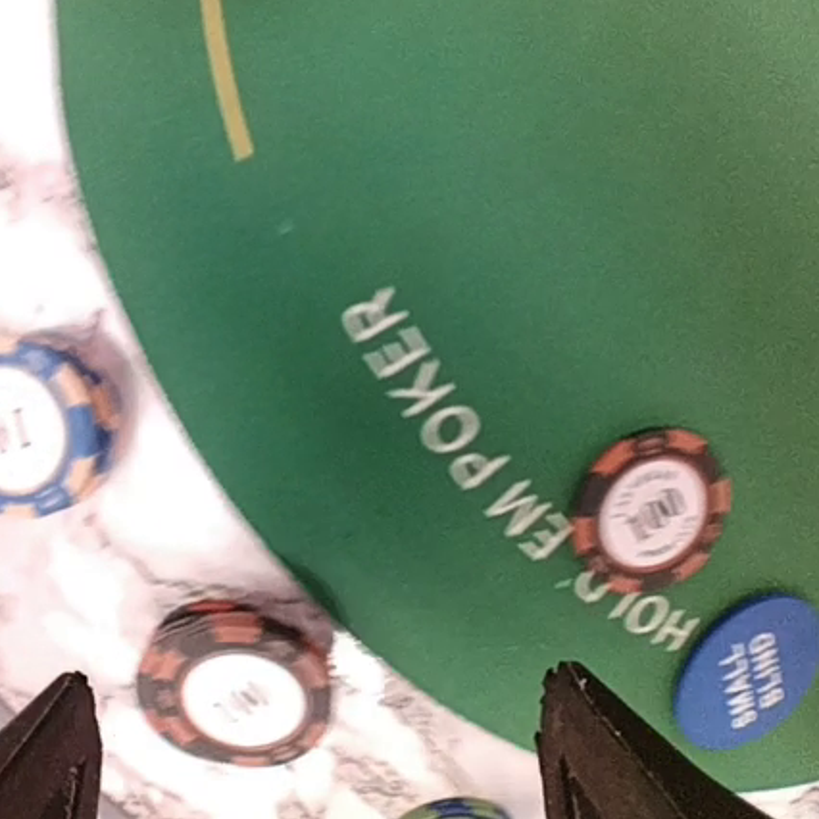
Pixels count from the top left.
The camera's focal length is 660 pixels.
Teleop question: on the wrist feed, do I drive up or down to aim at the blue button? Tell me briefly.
Down, toward the blue button.
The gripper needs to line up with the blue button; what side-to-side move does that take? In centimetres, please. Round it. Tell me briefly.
Something like 12 cm to the right.
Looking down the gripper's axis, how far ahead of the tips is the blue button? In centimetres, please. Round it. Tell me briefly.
Looks like 3 cm.
